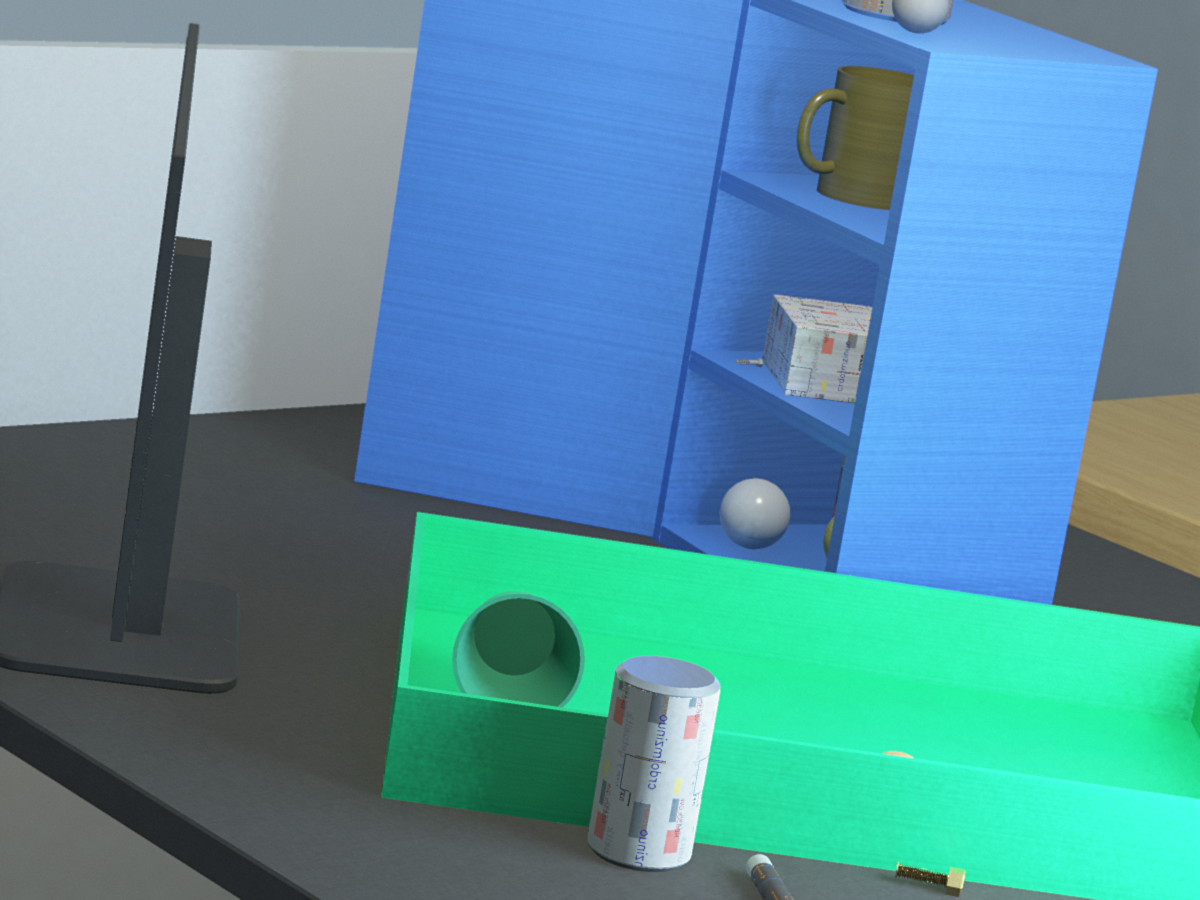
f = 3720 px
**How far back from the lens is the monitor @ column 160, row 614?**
2.57m

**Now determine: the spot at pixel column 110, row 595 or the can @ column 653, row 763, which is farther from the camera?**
the spot at pixel column 110, row 595

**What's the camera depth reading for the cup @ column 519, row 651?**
2.58m

